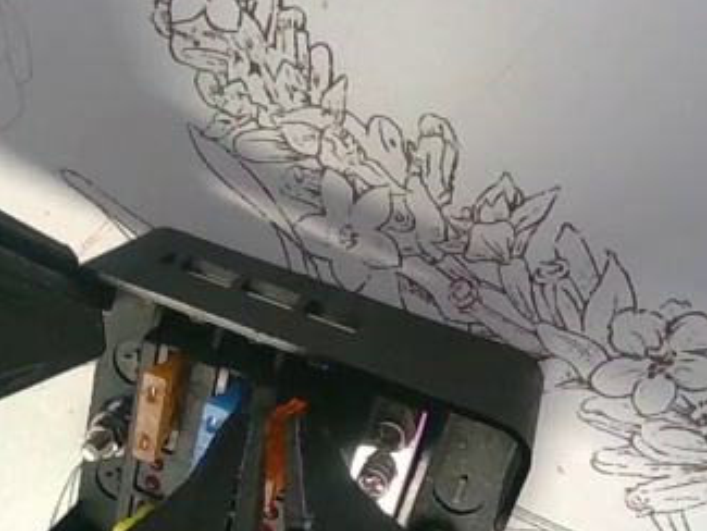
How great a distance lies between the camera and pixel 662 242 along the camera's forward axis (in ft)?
0.502

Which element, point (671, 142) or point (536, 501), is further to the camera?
point (536, 501)

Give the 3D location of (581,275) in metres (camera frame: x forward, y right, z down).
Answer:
(0.158, 0.041, 0.002)

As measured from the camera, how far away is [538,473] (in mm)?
171

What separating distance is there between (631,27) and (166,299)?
0.293ft

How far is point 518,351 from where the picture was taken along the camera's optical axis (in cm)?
16.3

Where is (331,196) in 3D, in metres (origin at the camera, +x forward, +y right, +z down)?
(0.167, -0.004, -0.013)

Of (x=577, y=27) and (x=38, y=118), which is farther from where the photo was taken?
(x=38, y=118)

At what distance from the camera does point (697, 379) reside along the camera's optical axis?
0.518 ft

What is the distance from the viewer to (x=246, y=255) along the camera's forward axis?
0.171 metres

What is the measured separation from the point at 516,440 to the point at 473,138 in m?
0.054

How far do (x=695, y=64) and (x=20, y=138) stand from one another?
0.133m

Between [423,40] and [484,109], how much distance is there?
0.053 ft

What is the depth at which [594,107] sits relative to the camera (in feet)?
0.493

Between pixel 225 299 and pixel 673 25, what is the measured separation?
3.39 inches

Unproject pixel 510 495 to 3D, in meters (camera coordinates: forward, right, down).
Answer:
(0.149, 0.027, 0.040)

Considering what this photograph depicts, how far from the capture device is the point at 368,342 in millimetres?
148

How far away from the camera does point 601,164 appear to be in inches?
5.99

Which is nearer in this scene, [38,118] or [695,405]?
[695,405]

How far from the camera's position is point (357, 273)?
0.170 m

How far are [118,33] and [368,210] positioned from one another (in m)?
0.061
